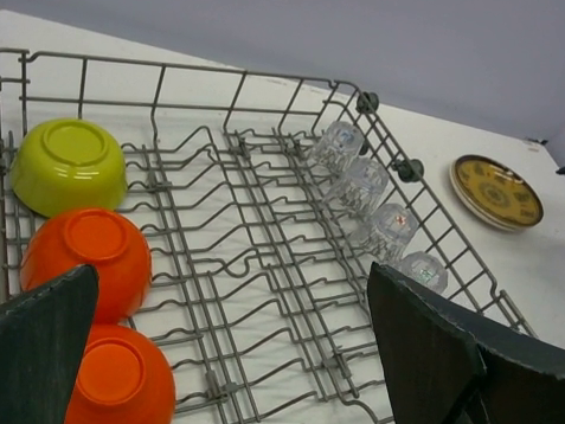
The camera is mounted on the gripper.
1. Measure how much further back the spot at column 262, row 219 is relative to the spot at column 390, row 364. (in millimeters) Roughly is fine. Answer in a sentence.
From the viewpoint, the spot at column 262, row 219 is farther than the spot at column 390, row 364 by approximately 401 millimetres.
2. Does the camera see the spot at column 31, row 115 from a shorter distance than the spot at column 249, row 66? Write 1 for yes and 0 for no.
1
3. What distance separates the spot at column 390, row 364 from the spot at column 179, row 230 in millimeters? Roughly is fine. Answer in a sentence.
A straight line from the spot at column 390, row 364 to the spot at column 179, row 230 would be 370 millimetres long.
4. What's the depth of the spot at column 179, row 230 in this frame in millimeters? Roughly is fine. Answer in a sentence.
The spot at column 179, row 230 lies at roughly 470 millimetres from the camera.
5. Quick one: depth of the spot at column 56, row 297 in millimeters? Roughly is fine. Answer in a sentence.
The camera is separated from the spot at column 56, row 297 by 115 millimetres.
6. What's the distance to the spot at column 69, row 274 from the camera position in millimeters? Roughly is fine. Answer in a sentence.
The depth at the spot at column 69, row 274 is 131 millimetres.
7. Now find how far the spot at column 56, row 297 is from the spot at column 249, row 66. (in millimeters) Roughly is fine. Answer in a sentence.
The straight-line distance between the spot at column 249, row 66 and the spot at column 56, row 297 is 684 millimetres.
